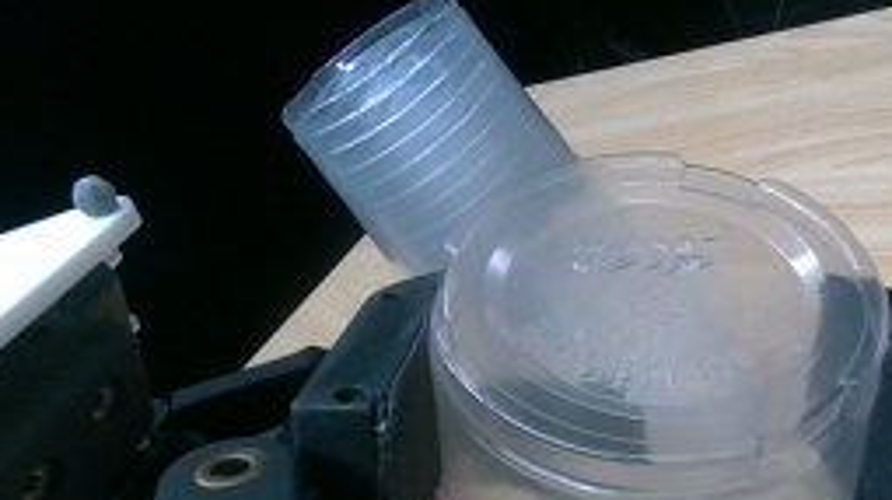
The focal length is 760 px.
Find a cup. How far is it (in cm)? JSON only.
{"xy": [414, 117], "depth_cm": 16.3}
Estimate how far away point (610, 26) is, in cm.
160.7
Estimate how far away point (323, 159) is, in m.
0.172
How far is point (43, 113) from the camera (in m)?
0.893
